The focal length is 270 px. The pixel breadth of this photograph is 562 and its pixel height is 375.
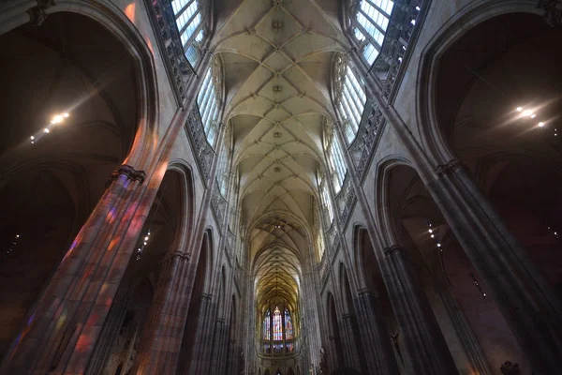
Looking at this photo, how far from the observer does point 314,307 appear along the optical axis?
78.0 feet

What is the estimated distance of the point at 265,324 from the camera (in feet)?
140

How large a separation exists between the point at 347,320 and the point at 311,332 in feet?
36.7

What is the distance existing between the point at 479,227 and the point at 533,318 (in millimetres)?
1668

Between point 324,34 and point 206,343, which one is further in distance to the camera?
point 324,34

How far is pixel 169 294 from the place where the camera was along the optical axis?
8.17 metres

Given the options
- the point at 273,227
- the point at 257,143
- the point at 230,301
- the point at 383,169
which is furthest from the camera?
the point at 273,227

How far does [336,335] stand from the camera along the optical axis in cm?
1828

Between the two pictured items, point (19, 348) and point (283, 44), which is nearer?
point (19, 348)

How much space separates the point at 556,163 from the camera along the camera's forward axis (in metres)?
9.55

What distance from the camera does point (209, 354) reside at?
11.1 metres

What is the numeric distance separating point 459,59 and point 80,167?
1323 cm

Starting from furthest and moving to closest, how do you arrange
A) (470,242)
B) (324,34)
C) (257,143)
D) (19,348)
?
(257,143) → (324,34) → (470,242) → (19,348)

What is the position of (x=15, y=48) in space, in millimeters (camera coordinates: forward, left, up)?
(6793, 6681, 3500)

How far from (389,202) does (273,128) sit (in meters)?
11.6

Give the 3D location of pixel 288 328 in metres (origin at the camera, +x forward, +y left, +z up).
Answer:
(42.75, -1.11, -22.32)

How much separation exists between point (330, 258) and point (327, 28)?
1356 cm

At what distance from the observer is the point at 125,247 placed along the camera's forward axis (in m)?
5.18

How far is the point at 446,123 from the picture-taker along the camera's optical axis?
26.4ft

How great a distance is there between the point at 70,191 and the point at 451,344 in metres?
18.6

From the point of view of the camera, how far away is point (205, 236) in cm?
1275

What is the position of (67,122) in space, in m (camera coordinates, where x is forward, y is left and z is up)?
(8.44, 6.66, 2.03)

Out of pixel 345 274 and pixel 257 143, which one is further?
pixel 257 143
